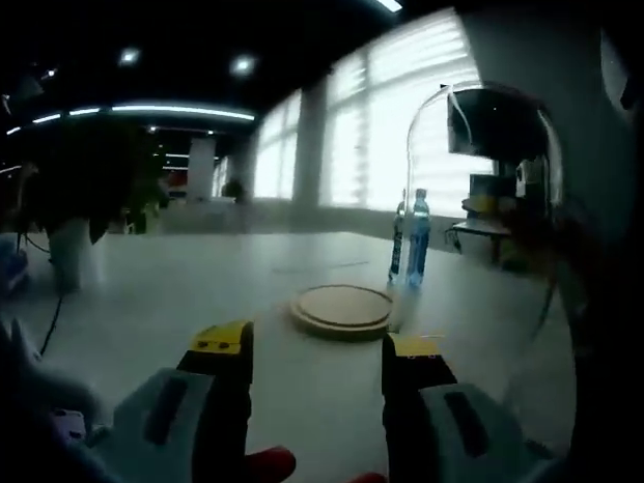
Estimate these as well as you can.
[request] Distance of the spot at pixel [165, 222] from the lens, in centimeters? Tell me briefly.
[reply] From where the picture was taken, the spot at pixel [165, 222] is about 86.2 cm away.
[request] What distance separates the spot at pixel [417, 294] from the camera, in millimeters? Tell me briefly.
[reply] From the lens, the spot at pixel [417, 294] is about 405 mm away.
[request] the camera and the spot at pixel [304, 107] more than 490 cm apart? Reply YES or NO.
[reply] NO.
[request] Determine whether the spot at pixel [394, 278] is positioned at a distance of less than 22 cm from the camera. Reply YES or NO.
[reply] NO.
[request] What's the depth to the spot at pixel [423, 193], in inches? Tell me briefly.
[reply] Along the camera's viewing axis, the spot at pixel [423, 193] is 16.4 in out.
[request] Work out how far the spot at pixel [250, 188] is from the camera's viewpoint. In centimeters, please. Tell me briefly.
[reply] The spot at pixel [250, 188] appears at a camera distance of 434.2 cm.
